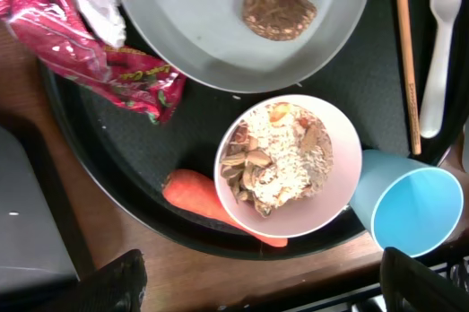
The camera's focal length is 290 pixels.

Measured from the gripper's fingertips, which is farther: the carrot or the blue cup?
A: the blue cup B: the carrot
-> A
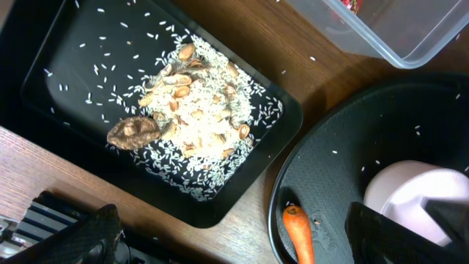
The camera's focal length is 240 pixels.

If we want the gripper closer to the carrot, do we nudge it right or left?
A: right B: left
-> A
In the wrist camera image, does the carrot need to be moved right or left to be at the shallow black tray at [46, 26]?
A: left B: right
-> A
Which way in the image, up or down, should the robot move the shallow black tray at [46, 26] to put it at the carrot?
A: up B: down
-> B
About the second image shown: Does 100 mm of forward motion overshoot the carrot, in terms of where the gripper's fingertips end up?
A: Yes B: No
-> B
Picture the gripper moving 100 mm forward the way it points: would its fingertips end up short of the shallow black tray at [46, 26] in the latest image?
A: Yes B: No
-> A
